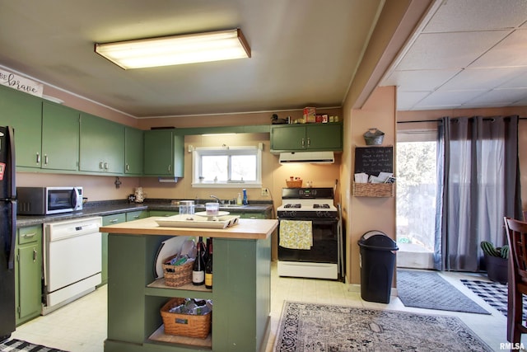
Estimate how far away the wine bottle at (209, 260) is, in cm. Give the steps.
Edges: (208, 237), (208, 288)
Real size ≈ 34.4 cm
Apparent size = 288 - 237 = 51 px
Focal length ≈ 250 px
Depth = focal length · real size / apparent size = 250 · 34.4 / 51 = 168.6 cm
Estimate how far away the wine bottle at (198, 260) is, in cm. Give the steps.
Edges: (199, 236), (198, 285)
Real size ≈ 33.8 cm
Apparent size = √((199 - 198)² + (285 - 236)²) = 49 px
Depth = focal length · real size / apparent size = 250 · 33.8 / 49 = 172.4 cm
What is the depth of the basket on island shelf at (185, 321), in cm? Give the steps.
Edges: (161, 317), (211, 317)
Real size ≈ 35.0 cm
Apparent size = 211 - 161 = 50 px
Depth = focal length · real size / apparent size = 250 · 35.0 / 50 = 175.0 cm
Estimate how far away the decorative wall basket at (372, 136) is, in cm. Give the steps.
Edges: (363, 136), (384, 136)
Real size ≈ 24.0 cm
Apparent size = 384 - 363 = 21 px
Depth = focal length · real size / apparent size = 250 · 24.0 / 21 = 285.7 cm
